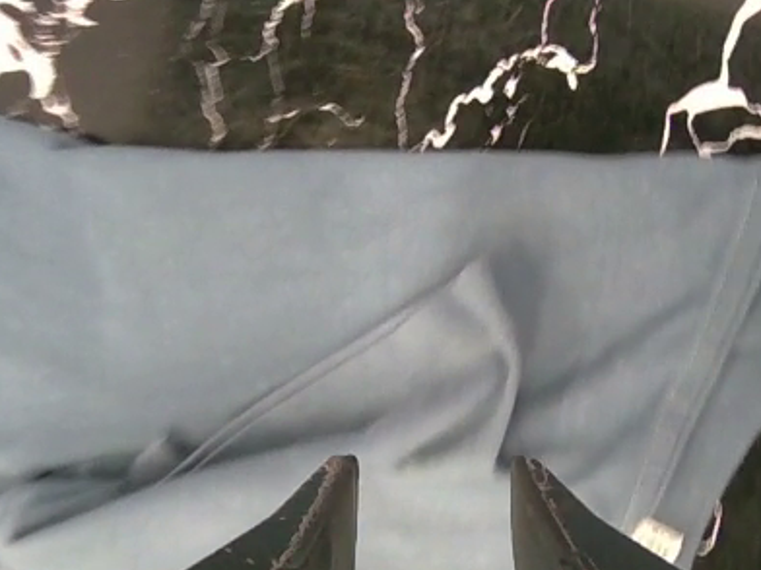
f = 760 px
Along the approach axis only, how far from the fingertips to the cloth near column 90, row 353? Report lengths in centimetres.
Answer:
9.8 cm
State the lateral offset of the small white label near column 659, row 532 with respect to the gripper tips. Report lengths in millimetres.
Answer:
right by 69 mm
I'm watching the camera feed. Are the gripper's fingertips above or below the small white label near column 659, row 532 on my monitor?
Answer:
above
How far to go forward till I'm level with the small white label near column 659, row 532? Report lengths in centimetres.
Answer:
3.1 cm
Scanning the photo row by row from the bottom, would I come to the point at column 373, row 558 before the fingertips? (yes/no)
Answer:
yes
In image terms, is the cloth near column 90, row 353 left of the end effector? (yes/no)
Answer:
yes
